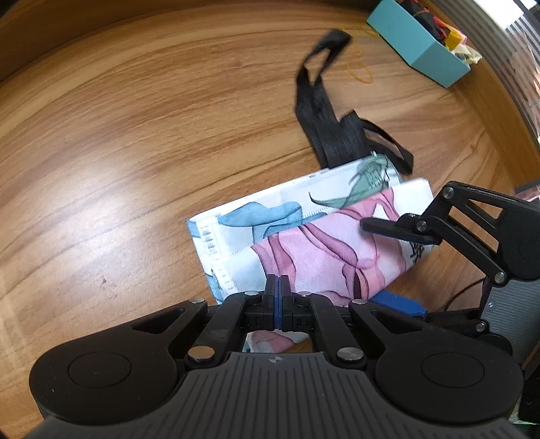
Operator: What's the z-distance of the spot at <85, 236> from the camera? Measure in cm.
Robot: Roughly 13.4 cm
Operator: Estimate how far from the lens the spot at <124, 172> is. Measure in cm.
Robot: Roughly 15.2 cm
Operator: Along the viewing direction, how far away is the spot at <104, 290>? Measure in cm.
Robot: Roughly 13.1 cm
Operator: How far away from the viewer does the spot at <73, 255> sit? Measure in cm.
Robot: Roughly 12.8 cm
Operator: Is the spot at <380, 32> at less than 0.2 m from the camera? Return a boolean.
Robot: False
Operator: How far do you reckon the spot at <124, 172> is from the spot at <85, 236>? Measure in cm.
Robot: Roughly 5.2 cm
